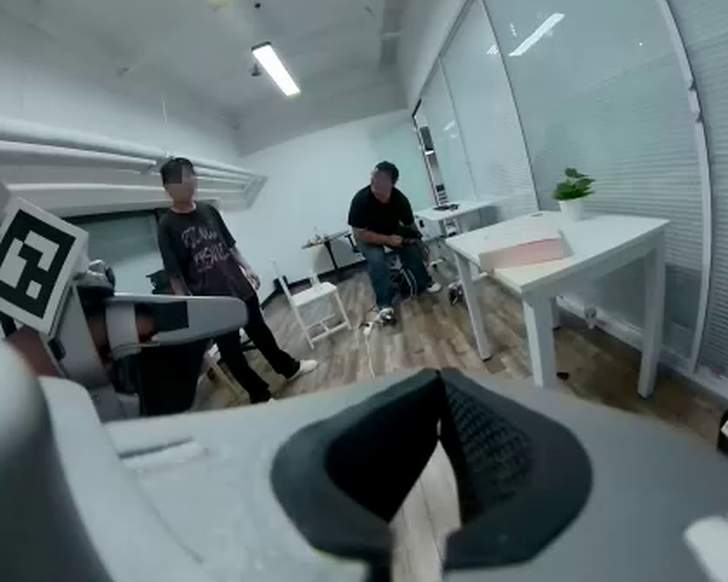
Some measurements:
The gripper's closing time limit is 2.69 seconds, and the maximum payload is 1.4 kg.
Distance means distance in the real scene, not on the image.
dist the spot at pixel (321, 137) to the spot at pixel (260, 148)?
Answer: Around 114 centimetres
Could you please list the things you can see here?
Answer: I can see a gripper, a black-and-white square marker, two people, a white folding chair, white tables, a potted plant, a pale pink box-like object and a ceiling light.
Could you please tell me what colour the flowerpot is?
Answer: The flowerpot is white.
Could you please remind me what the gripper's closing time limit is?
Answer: The gripper's closing time limit is 2.69 seconds.
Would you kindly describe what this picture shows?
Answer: A robot's gripper is in the foreground of a room with a wooden-look floor, where one person stands on the left and another sits further back near some white tables.
If you measured straight from the spot located at (529, 253) to the spot at pixel (635, 42) with a ruler, what would you get?
Answer: Around 92 centimetres
